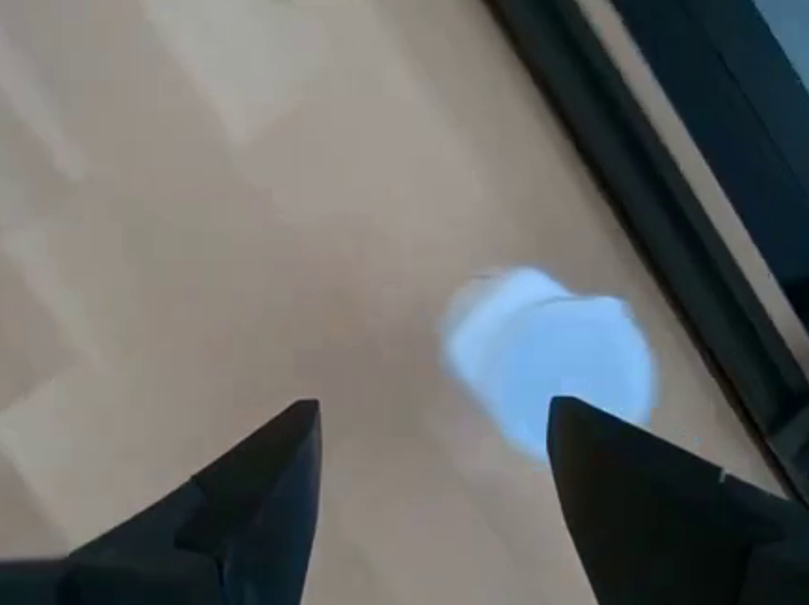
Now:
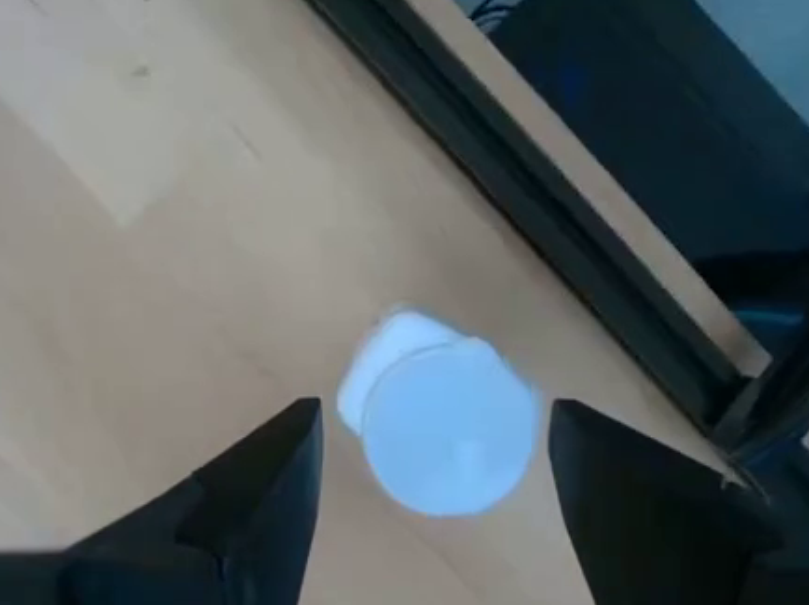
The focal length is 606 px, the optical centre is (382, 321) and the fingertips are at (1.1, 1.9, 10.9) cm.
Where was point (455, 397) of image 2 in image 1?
[582, 348]
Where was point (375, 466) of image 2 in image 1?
[494, 410]
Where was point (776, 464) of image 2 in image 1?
out of view
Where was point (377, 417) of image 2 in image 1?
[497, 364]
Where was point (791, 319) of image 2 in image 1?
out of view
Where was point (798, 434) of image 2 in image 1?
out of view
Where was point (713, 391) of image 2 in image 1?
[779, 399]
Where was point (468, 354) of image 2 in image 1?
[595, 309]
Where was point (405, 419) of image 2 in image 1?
[526, 368]
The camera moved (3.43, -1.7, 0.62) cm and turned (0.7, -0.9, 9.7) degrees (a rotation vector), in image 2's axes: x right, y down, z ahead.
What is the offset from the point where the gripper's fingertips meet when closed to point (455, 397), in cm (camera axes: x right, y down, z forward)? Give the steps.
Match in image 1: (582, 348)
Lens distortion: small
Corrected for the turn = (582, 348) rotated by (-0.7, 0.9, -9.7) degrees = (595, 320)
Disparity in x = 595 - 455 = 140 px
Pixels from centre = 595 - 382 = 213 px
Depth = (focal length * move right - pixels from centre * move ahead) / disparity = (606 * 3.43 - 213 * 0.62) / 140 = (2078.58 - 132.06) / 140 = 1946.52 / 140 = 13.9 cm
Right of the camera = (x - centre x) * depth / focal length = (455 - 382) * 13.9 / 606 = 1.7 cm
Down from the camera = (y - centre y) * depth / focal length = (397 - 321) * 13.9 / 606 = 1.7 cm
From the fingertips = (right, down, depth) - fingertips = (1.7, 1.7, 13.9) - (1.1, 1.9, 10.9) = (0.6, -0.2, 3.0) cm
Is that point where the fingertips would close? no
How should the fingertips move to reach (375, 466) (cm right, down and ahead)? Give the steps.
Match in image 1: (494, 410)
Lens distortion: small
Corrected for the turn = (494, 410) rotated by (-0.7, 0.9, -9.7) degrees = (518, 397)
Disparity in x = 518 - 375 = 143 px
Pixels from centre = 518 - 382 = 136 px
Depth = (focal length * move right - pixels from centre * move ahead) / disparity = (606 * 3.43 - 136 * 0.62) / 143 = (2078.58 - 84.32) / 143 = 1994.26 / 143 = 13.9 cm
Right of the camera = (x - centre x) * depth / focal length = (375 - 382) * 13.9 / 606 = -0.2 cm
Down from the camera = (y - centre y) * depth / focal length = (466 - 321) * 13.9 / 606 = 3.3 cm
From the fingertips = (right, down, depth) - fingertips = (-0.2, 3.3, 13.9) - (1.1, 1.9, 10.9) = (-1.3, 1.4, 3.0) cm
Is that point where the fingertips would close? no
